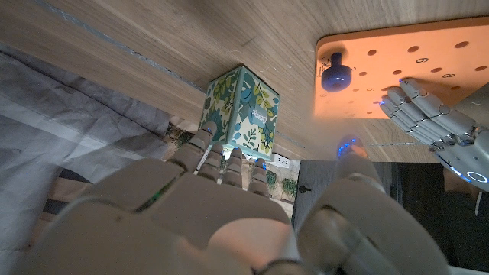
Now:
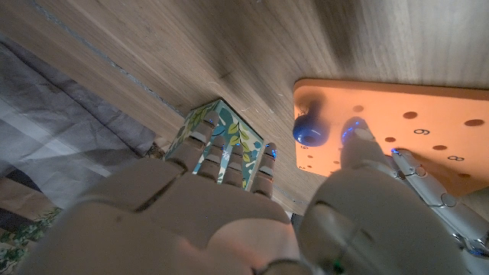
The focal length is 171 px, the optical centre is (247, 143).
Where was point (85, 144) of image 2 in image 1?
[112, 136]
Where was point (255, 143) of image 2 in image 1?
[274, 99]
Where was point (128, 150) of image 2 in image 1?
[149, 133]
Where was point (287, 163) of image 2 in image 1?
[300, 112]
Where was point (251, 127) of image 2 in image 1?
[269, 85]
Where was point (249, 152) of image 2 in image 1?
[271, 108]
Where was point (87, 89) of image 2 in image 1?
[97, 84]
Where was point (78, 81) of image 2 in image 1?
[87, 77]
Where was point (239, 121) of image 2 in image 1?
[259, 82]
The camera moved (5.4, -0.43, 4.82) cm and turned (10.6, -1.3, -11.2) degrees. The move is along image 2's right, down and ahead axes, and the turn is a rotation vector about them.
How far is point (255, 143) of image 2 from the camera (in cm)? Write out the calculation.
Same point in image 1: (274, 99)
Lens distortion: small
Without the rotation = (274, 99) rotated by (-10.6, 1.3, 11.2) degrees = (282, 137)
Disparity in x = 282 - 255 = 27 px
Pixels from centre = 282 - 247 = 35 px
Depth = (focal length × move right - pixels from centre × move ahead) / disparity = (171 × 5.4 - 35 × 4.82) / 27 = (923.4 - 168.7) / 27 = 754.7 / 27 = 28.0 cm
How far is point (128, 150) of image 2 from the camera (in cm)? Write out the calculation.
Same point in image 1: (149, 133)
Lens distortion: small
Without the rotation = (149, 133) rotated by (-10.6, 1.3, 11.2) degrees = (155, 146)
Disparity in x = 155 - 128 = 27 px
Pixels from centre = 155 - 247 = -92 px
Depth = (focal length × move right - pixels from centre × move ahead) / disparity = (171 × 5.4 - (-92) × 4.82) / 27 = (923.4 - (-443.44)) / 27 = 1366.84 / 27 = 50.6 cm
